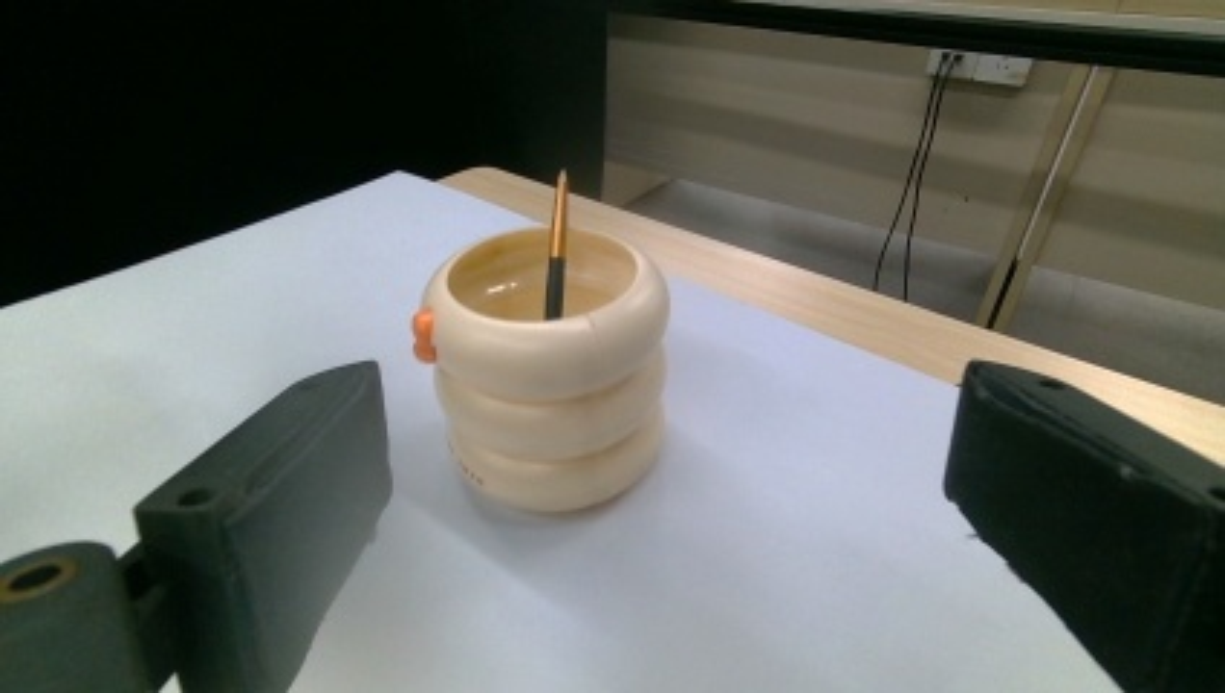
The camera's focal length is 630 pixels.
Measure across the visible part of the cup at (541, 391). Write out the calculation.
True size ≈ 12.4 cm
Edge pixels: (541, 229), (541, 509)
Apparent size = 509 - 229 = 280 px
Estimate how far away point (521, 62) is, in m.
1.153
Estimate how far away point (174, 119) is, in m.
0.742
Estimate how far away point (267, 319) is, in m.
0.408
